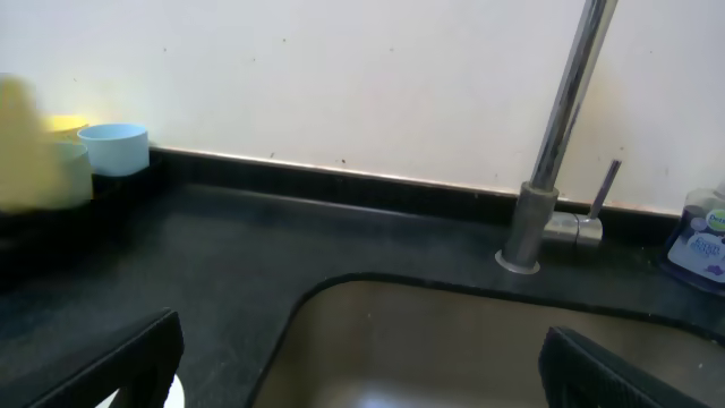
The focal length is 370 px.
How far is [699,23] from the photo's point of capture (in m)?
0.357

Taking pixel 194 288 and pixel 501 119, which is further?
pixel 501 119

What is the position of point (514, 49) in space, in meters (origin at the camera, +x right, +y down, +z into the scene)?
(0.159, -0.167, 0.386)

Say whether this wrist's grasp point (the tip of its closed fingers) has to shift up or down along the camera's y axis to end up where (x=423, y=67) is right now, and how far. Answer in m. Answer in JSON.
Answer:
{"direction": "up", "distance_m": 0.184}

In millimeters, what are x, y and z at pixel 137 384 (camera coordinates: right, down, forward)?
(-51, 40, 83)

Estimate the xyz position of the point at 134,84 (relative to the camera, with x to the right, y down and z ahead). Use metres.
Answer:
(-0.286, -0.155, 0.458)

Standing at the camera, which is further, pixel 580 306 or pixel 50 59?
pixel 50 59

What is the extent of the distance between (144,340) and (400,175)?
1.302 ft

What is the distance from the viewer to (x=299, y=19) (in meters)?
0.403

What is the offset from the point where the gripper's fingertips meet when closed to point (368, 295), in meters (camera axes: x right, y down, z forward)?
(0.005, 0.054, 0.257)

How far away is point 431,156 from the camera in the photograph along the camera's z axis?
44.6cm

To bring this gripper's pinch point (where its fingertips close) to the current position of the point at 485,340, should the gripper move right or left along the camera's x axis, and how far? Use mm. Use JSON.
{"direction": "right", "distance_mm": 118}

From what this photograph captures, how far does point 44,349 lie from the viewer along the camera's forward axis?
0.854 ft

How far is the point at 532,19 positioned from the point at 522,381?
0.366 metres

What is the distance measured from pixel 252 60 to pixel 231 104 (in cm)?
6.1

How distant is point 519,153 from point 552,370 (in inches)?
14.91

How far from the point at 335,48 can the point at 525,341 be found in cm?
36.2

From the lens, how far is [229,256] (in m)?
0.369

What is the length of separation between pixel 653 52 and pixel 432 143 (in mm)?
237

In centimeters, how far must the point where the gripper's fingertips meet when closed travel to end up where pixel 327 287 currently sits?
24.4

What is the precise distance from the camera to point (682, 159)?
1.344 ft

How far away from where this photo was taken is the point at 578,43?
0.304 m

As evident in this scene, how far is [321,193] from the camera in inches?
18.42

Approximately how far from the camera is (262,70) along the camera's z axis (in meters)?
0.430
